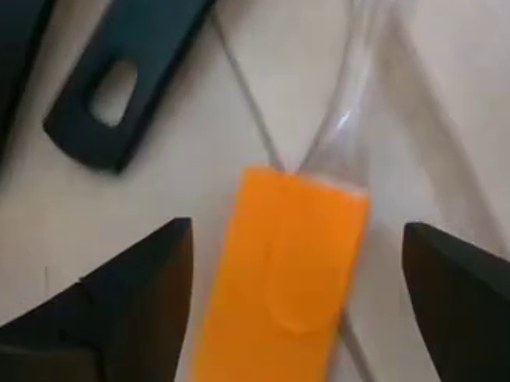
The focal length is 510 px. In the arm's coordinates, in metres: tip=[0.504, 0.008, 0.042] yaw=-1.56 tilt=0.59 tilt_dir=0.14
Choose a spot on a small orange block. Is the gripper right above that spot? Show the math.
Small orange block: pixel (281, 281)
Spot straight below the gripper: (300, 248)
Offset right in the picture ≈ -0.005 m
Offset up in the picture ≈ -0.008 m
Picture right, in the arm's axes = (cos(yaw), sin(yaw)) = (cos(-1.56), sin(-1.56)) = (0.011, -1.000)
Picture up, in the arm's axes = (-sin(yaw), cos(yaw)) = (1.000, 0.011)
Move = offset right × picture right + offset up × picture up = -0.005 × (0.011, -1.000) + (-0.008) × (1.000, 0.011) = (-0.008, 0.005) m
New position = tip + move = (0.504, 0.008) + (-0.008, 0.005) = (0.496, 0.013) m
Distance to move = √((-0.008)² + 0.005²) = 0.009 m
Lined up (within 0.02 m)? 0.009 < 0.02, so yes
